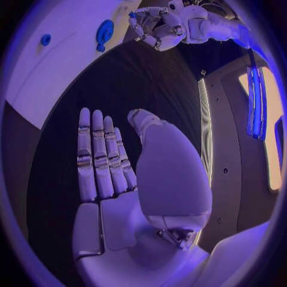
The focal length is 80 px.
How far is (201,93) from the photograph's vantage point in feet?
5.88

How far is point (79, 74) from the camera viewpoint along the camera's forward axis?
15.2 cm

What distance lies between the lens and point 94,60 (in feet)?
0.58

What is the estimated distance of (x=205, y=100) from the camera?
1.68 meters

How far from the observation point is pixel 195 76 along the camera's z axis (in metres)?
1.84

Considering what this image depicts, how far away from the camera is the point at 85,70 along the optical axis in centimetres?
16.3
